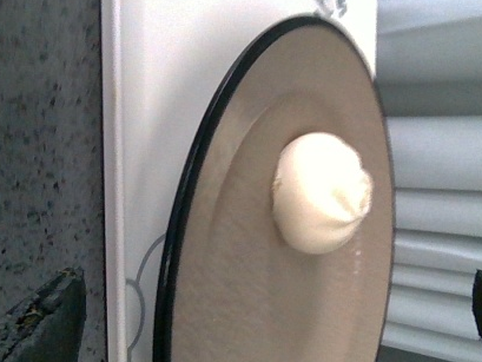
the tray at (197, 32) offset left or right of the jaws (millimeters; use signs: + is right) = -24
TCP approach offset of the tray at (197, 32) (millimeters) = 143
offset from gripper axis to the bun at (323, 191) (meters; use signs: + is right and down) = (+0.032, +0.041)
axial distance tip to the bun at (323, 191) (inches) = 4.1
